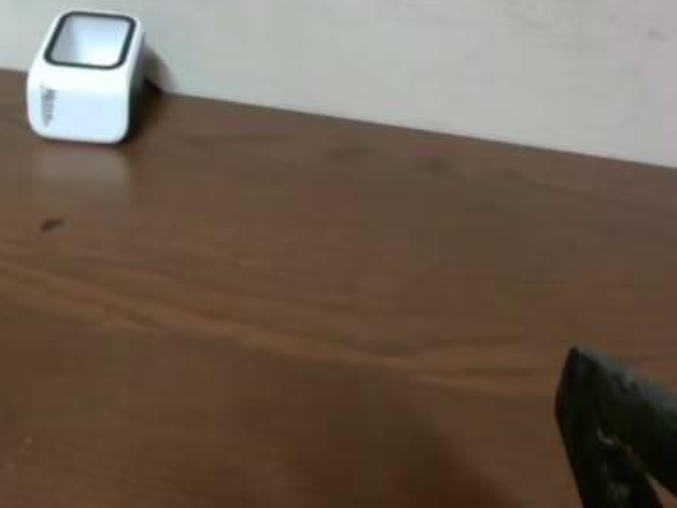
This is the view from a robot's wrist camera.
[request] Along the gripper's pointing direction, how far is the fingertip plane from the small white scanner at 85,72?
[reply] 0.408 meters
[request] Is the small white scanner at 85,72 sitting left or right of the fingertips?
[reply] left
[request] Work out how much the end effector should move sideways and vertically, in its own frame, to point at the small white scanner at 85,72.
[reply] left: 0.156 meters / down: 0.038 meters
